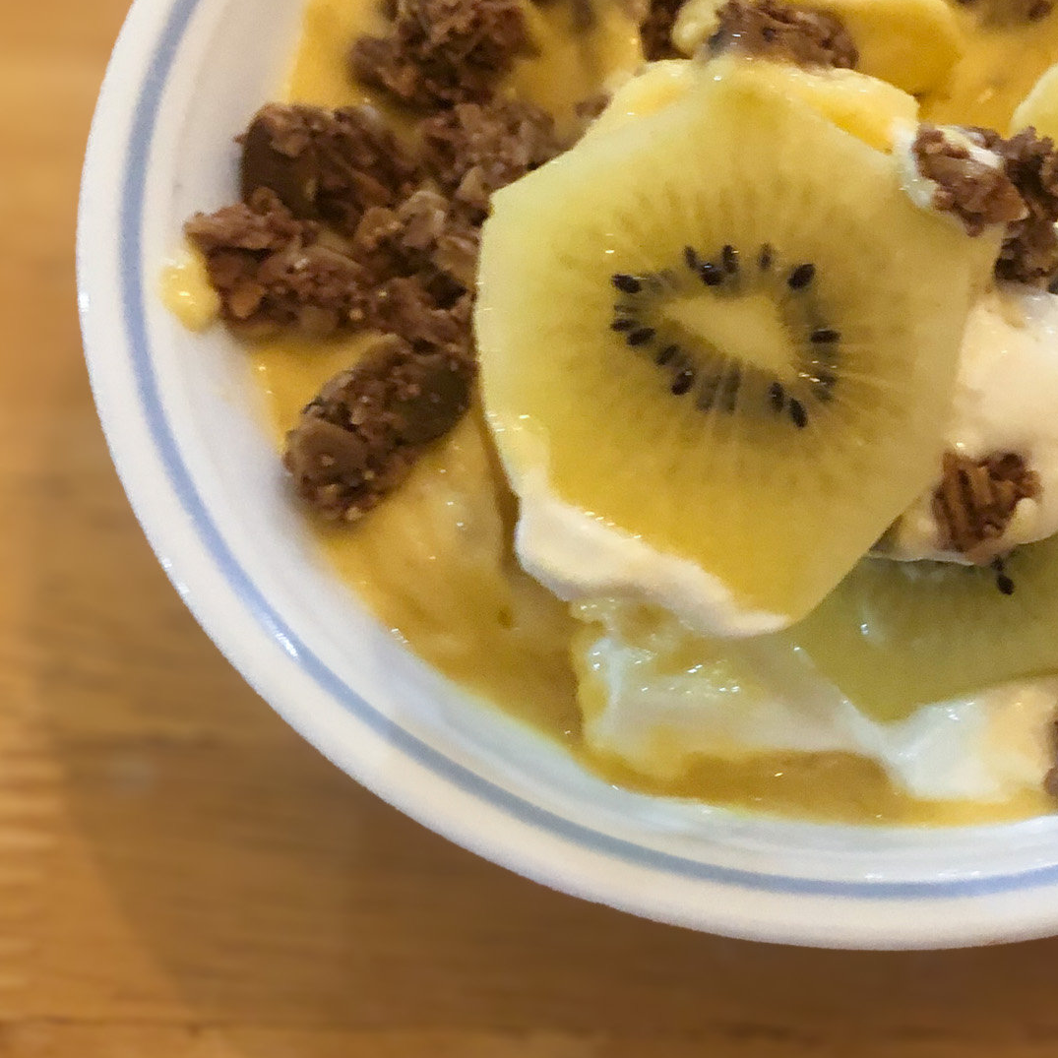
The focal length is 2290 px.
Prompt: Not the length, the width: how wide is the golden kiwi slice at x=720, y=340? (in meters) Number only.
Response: 0.046

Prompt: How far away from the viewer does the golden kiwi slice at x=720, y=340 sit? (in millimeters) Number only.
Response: 201

